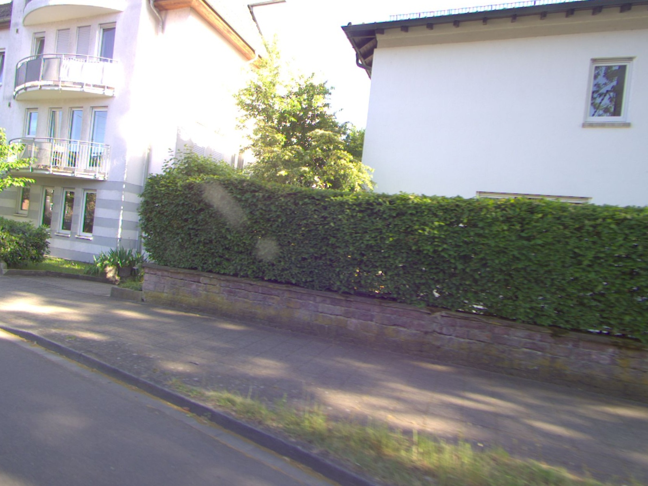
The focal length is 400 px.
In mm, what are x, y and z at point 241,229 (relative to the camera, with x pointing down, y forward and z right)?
(-218, 6502, -1342)

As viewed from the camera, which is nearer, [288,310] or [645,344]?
[645,344]

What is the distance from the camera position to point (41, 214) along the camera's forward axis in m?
14.5

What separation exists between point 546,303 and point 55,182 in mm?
15719

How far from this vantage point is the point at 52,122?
14.7 metres

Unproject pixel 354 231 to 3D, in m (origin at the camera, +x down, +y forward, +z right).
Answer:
(-0.15, 5.87, 0.45)

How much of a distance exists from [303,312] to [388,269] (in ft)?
4.82

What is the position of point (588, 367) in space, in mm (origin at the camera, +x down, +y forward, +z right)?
(1442, 4847, 3172)

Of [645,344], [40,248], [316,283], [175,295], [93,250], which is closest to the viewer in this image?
[645,344]

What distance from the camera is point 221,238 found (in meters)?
6.86

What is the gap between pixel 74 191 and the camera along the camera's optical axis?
1398cm

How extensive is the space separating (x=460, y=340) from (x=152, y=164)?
11.9 metres

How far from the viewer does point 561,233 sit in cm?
496

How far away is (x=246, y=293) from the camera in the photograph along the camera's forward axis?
6.56m

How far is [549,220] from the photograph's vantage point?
5059 mm

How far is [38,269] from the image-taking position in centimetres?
982

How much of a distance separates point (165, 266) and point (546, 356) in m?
6.15

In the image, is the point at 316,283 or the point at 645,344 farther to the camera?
the point at 316,283

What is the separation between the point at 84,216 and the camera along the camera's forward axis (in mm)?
13757

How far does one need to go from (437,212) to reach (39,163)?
13.7 metres

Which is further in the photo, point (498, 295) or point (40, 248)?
point (40, 248)

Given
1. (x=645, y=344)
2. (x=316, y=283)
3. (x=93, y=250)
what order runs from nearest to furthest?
(x=645, y=344) < (x=316, y=283) < (x=93, y=250)

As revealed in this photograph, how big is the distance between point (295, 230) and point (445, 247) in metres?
2.20
